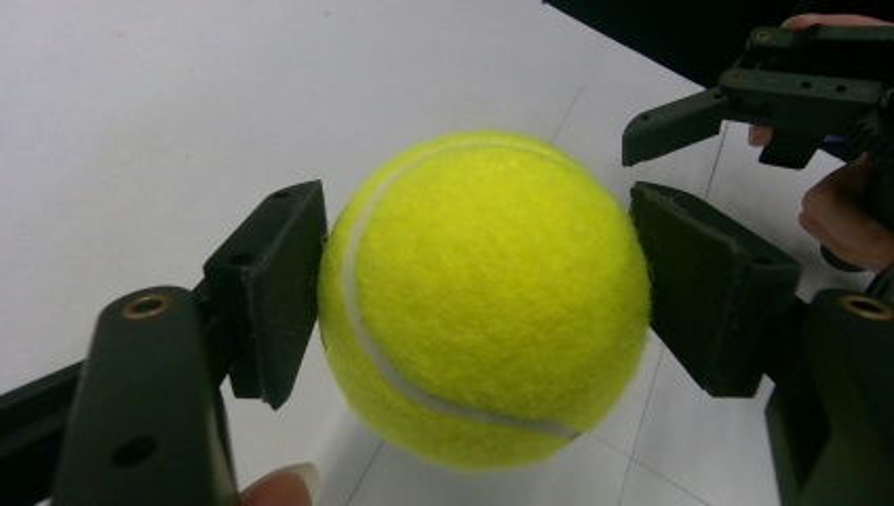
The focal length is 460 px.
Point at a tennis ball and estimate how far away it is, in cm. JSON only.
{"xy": [486, 279], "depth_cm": 6.0}
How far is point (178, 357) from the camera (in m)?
0.061
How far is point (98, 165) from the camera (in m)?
0.192
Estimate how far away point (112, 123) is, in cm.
20.2
